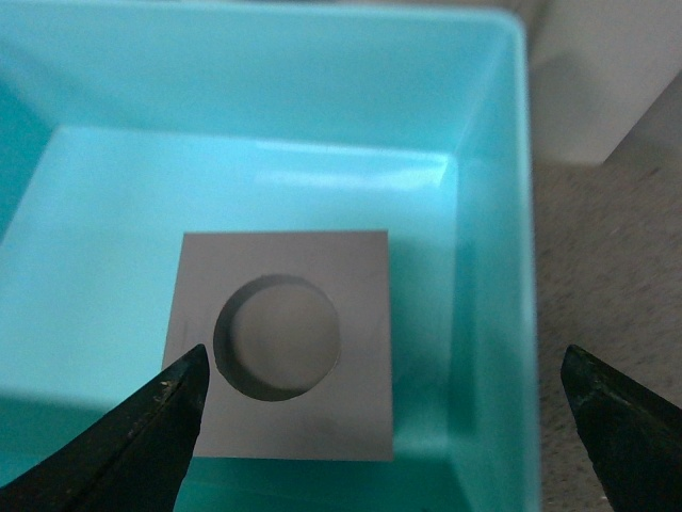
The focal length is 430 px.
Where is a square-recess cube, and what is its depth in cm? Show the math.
Position in the image: (288, 312)
Edges: (278, 233), (278, 458)
Apparent size = 458 - 233 = 225 px
Physical size ~ 8.8 cm
Distance from the camera = focal length * physical size / apparent size = 430 * 8.8 / 225 = 16.8 cm
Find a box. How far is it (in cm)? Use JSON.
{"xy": [160, 120], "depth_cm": 29.1}
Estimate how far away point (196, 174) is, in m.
0.289
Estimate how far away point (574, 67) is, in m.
0.233
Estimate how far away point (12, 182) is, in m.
0.283
